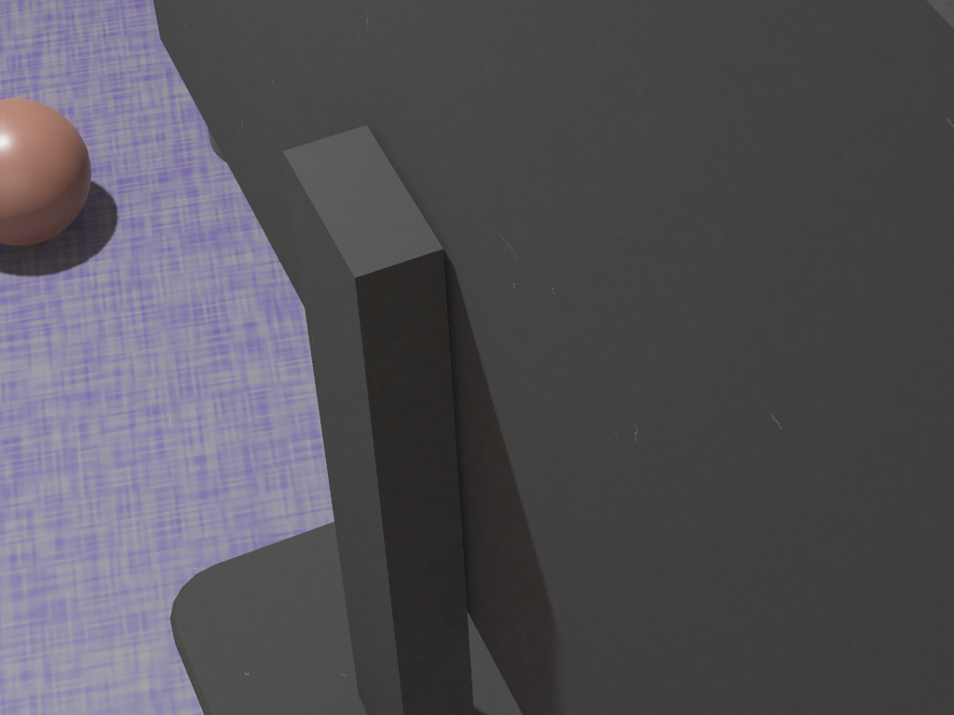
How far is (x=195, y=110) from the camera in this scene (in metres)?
1.018

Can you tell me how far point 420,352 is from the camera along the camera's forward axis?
56.8cm

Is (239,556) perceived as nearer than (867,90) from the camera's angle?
No

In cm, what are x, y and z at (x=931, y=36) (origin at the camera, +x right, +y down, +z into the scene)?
(6.0, -4.3, 27.5)

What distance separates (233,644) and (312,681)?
0.036 meters

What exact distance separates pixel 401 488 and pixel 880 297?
0.306 metres

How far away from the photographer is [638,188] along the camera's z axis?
1.303 feet

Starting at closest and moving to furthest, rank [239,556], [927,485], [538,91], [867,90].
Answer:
[867,90] < [927,485] < [538,91] < [239,556]

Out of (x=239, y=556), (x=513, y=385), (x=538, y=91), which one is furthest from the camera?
(x=239, y=556)

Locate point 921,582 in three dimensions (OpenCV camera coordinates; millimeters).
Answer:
(72, 36, 334)

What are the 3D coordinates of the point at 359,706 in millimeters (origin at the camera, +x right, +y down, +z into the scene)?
(-44, 129, 767)

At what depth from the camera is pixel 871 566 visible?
0.351 metres

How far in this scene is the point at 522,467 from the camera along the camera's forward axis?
0.546 meters

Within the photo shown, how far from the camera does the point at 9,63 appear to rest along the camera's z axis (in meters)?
1.048

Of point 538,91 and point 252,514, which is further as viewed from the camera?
point 252,514

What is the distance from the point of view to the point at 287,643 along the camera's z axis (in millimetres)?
787

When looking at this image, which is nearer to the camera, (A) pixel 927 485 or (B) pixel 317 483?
(A) pixel 927 485

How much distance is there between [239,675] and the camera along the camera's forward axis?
2.553ft

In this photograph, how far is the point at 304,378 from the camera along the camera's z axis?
0.893 meters

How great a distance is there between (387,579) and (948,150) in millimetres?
379

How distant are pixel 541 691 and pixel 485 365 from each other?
11.5 cm

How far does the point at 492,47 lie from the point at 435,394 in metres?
0.152

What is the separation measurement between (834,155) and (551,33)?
114mm
